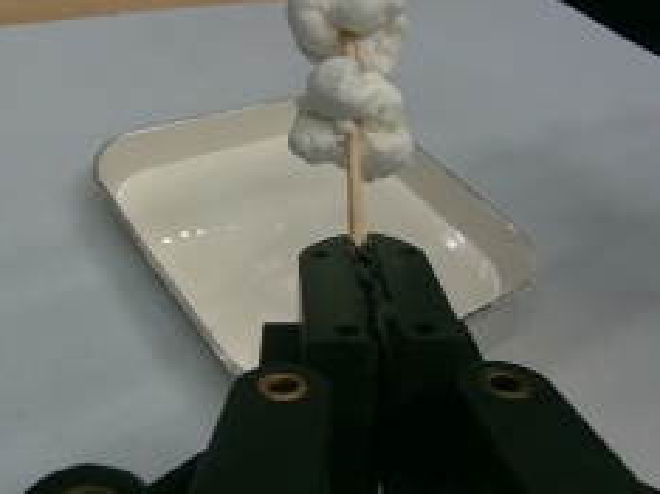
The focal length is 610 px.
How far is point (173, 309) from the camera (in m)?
0.23
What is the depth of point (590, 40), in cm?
50.1
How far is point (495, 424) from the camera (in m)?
0.07
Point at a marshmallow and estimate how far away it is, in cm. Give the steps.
Location: (342, 1)
Edges: (289, 1), (405, 24)
Size in the image = √((405 − 289)² + (24 − 1)²) = 118 px
Actual size ≈ 2.1 cm
Depth = focal length × actual size ÷ size in the image = 610 × 2.1 ÷ 118 = 10.9 cm
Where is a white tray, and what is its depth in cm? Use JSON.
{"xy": [221, 201], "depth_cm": 27.5}
